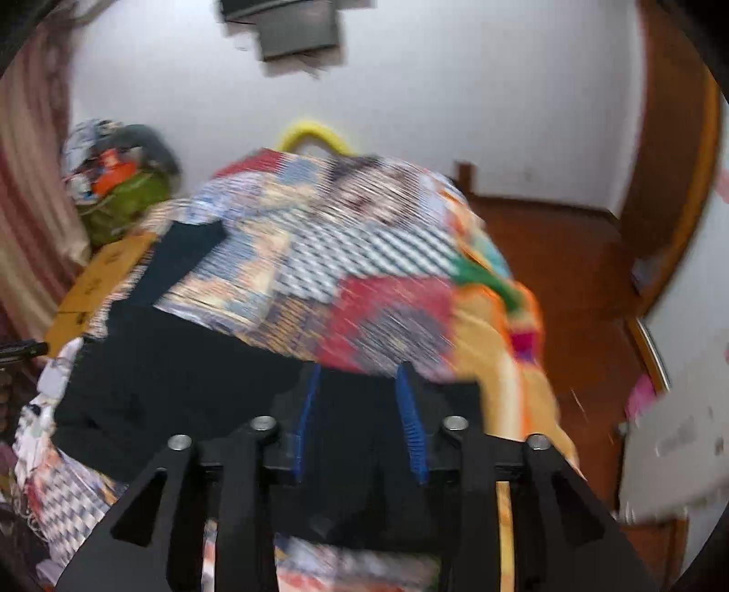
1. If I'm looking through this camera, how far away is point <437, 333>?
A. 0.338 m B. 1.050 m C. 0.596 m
A. 0.338 m
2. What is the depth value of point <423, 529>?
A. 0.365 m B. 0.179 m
B. 0.179 m
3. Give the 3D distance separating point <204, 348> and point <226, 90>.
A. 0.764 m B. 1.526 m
B. 1.526 m
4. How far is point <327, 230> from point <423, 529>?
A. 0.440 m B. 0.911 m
A. 0.440 m
